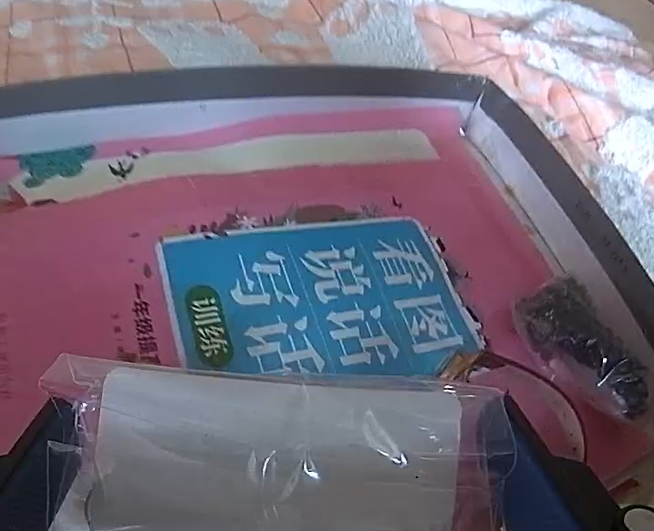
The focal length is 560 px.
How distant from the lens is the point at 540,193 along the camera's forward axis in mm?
292

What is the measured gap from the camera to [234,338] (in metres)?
0.20

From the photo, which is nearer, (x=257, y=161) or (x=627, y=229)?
(x=257, y=161)

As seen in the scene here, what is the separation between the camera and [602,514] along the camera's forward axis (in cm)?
7.5

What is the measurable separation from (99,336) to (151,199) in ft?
0.23

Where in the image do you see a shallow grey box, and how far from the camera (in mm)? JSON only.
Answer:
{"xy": [597, 219], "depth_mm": 261}

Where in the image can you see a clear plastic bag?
(269, 464)

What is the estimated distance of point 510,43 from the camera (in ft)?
1.34

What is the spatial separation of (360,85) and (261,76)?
0.184 ft

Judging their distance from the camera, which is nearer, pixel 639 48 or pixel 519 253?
pixel 519 253

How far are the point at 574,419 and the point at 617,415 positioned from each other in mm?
30

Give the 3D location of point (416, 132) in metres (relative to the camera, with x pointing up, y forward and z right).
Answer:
(0.076, 0.316, 0.052)

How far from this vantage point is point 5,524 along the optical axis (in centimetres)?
7.0

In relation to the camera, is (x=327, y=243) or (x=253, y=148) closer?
(x=327, y=243)

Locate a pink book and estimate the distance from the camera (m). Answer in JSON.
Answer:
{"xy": [59, 319], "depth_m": 0.189}

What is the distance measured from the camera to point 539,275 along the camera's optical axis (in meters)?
0.27

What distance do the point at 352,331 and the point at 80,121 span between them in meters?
0.16

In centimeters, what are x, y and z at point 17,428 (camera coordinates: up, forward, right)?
(-5.5, 16.0, -10.1)

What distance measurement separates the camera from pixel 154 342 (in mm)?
193

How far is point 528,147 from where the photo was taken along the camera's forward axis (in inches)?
11.70
